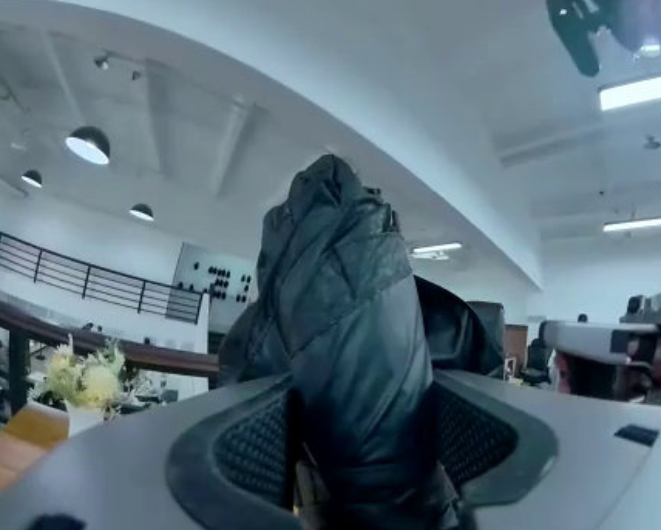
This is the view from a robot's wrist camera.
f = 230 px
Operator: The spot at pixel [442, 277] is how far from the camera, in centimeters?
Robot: 586.0
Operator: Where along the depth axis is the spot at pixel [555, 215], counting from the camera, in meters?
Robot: 3.129
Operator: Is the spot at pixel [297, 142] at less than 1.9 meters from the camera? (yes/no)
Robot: No.
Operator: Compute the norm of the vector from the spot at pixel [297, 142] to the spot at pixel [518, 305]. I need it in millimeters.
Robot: 5606
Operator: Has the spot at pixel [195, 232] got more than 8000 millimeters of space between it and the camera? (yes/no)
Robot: No.
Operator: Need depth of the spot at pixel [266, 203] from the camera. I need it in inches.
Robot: 234.5
